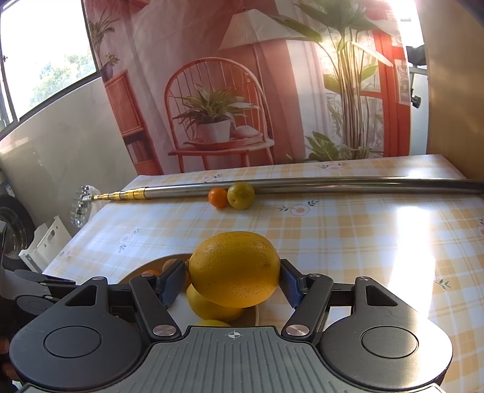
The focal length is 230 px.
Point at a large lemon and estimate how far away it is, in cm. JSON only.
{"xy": [232, 267], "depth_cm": 11.6}
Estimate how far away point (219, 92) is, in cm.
72.6
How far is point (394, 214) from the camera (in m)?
0.278
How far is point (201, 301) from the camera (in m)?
0.194
